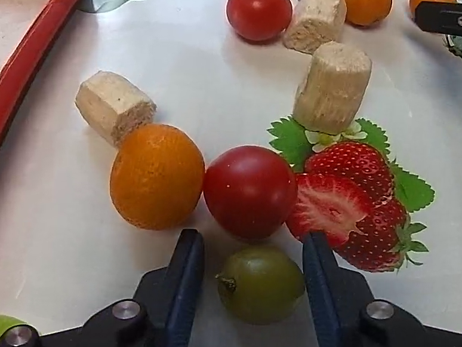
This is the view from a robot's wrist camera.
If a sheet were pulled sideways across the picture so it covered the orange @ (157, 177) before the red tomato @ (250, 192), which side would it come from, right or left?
Left.
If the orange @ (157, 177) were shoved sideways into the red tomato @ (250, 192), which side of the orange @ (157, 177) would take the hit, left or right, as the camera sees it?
Right.
